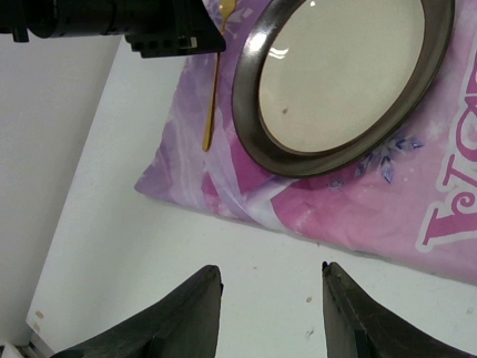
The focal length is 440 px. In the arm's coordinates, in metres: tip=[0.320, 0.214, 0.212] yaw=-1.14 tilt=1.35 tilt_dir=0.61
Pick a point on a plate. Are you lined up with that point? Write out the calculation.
Plate: pixel (344, 52)
Spot straight below the gripper: (461, 333)
Gap right in the image ~ -0.053 m
Gap up in the image ~ 0.247 m
Image right, in the arm's axes = (cos(yaw), sin(yaw)) = (cos(-1.14), sin(-1.14)) = (0.418, -0.909)
Image up, in the arm's axes = (-sin(yaw), cos(yaw)) = (0.909, 0.418)
Move = gap right * image right + gap up * image up = -0.053 * (0.418, -0.909) + 0.247 * (0.909, 0.418) = (0.202, 0.151) m
New position = tip + move = (0.320, 0.214) + (0.202, 0.151) = (0.522, 0.365) m
Distance to move = sqrt(0.202**2 + 0.151**2) = 0.252 m
Lined up (within 0.02 m)? 0.252 >= 0.02, so no
